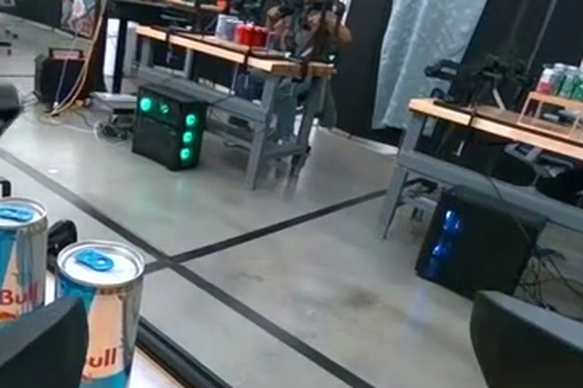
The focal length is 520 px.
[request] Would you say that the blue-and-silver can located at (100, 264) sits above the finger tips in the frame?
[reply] Yes.
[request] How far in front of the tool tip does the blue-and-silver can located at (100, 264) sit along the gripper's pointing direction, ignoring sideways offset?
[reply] 19.8 cm or so.
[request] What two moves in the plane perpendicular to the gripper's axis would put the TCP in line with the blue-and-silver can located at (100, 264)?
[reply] It's 9.0 cm to the left and 7.3 cm down in the gripper's frame.
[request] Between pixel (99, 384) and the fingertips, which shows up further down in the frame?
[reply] In the frame, pixel (99, 384) appears further down.
